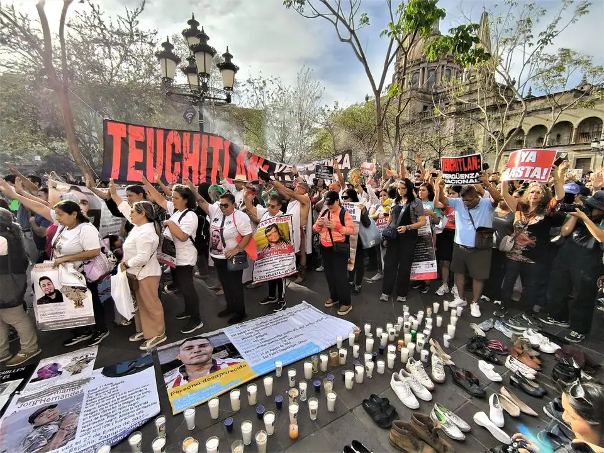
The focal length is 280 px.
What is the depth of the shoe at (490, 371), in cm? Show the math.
Edges: (479, 360), (499, 382)
Real size parallel to the image plane ≈ 33.8 cm
Size in the image = √((499 − 479)² + (382 − 360)²) = 30 px
Depth = focal length × real size / size in the image = 280 × 33.8 / 30 = 315.5 cm
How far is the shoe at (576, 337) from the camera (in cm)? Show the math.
Edges: (566, 333), (584, 339)
Real size parallel to the image plane ≈ 25.2 cm
Size in the image = √((584 − 566)² + (339 − 333)²) = 19 px
Depth = focal length × real size / size in the image = 280 × 25.2 / 19 = 371.4 cm
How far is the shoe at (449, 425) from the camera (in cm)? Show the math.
Edges: (432, 409), (463, 440)
Real size parallel to the image plane ≈ 38.7 cm
Size in the image = √((463 − 432)² + (440 − 409)²) = 44 px
Depth = focal length × real size / size in the image = 280 × 38.7 / 44 = 246.3 cm
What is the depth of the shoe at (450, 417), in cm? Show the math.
Edges: (434, 404), (470, 431)
Real size parallel to the image plane ≈ 40.5 cm
Size in the image = √((470 − 434)² + (431 − 404)²) = 45 px
Depth = focal length × real size / size in the image = 280 × 40.5 / 45 = 252.0 cm
